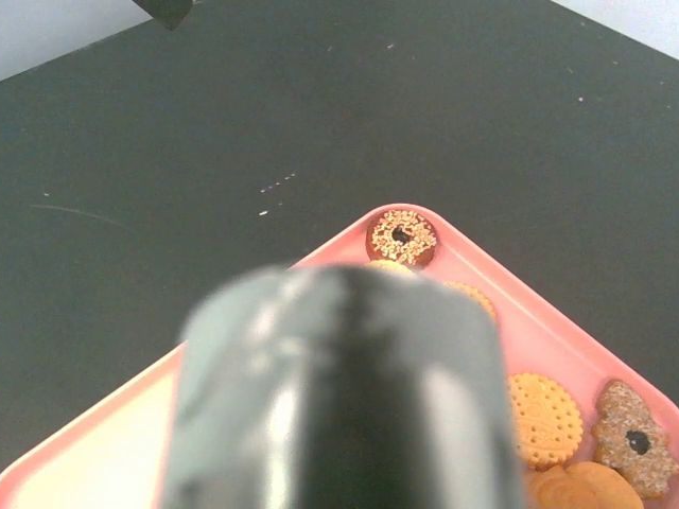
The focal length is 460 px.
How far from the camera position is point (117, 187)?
1.083 feet

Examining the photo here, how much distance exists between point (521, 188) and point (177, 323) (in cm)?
25.6

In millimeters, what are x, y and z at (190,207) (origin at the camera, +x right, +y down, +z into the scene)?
(-107, -34, 321)

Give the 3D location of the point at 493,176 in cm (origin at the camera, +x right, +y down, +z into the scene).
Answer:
(11.3, -5.8, 34.7)

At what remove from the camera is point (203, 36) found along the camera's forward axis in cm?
44.1

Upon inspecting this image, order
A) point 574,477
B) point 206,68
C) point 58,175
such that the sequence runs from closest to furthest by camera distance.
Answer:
point 574,477 < point 58,175 < point 206,68

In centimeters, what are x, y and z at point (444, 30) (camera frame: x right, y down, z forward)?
(10.1, -22.0, 45.5)

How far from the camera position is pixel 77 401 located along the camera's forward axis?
0.24 metres

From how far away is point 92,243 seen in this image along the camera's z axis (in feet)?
0.99

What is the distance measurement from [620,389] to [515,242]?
108 mm

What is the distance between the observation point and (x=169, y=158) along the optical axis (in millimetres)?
348

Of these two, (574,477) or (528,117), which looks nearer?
(574,477)

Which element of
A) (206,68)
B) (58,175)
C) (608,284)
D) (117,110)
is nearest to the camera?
(608,284)

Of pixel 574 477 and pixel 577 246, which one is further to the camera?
pixel 577 246

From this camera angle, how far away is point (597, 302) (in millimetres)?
291

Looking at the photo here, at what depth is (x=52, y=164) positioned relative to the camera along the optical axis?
34.1 centimetres

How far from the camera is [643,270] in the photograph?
30.5 centimetres

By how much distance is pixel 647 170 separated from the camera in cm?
35.6

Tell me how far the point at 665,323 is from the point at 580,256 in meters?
0.06

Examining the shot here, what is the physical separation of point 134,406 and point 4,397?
0.250 ft

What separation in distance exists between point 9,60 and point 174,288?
0.34 metres

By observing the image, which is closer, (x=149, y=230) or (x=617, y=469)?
(x=617, y=469)

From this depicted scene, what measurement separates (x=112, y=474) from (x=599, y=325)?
0.930ft
